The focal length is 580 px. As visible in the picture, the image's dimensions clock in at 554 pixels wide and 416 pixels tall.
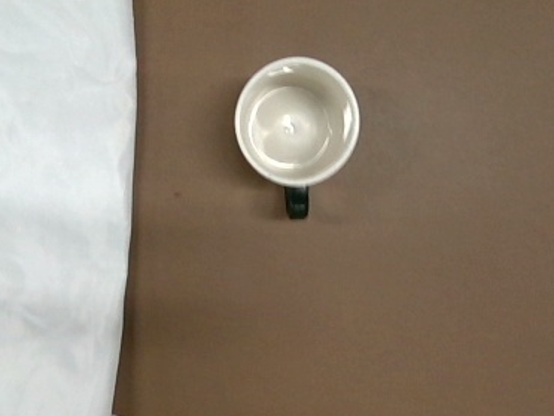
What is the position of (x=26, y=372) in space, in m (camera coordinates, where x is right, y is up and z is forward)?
(-0.236, -0.154, 0.516)

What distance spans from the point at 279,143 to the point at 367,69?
0.332ft

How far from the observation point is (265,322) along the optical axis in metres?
0.536

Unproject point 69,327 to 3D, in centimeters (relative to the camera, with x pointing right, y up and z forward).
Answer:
(-19.4, -11.1, 51.8)

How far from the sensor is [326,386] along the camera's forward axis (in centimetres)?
54.1

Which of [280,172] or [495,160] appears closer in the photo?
[280,172]

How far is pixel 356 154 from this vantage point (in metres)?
0.530

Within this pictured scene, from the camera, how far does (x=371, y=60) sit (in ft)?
1.727

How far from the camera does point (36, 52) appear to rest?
0.507 metres

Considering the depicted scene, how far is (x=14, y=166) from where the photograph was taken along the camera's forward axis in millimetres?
514

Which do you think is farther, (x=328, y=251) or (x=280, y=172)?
(x=328, y=251)

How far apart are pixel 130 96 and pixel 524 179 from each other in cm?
36.2

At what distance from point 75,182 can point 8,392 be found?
8.22 inches

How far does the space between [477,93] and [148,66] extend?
293 mm

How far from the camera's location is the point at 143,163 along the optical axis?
1.729 ft

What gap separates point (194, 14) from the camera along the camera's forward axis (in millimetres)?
521

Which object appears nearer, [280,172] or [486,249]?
[280,172]

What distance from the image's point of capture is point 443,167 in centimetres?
53.2

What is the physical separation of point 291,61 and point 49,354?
0.338 metres

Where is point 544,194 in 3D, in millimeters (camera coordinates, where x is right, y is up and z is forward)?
(240, 11, 536)

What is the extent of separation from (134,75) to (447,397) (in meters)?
0.416
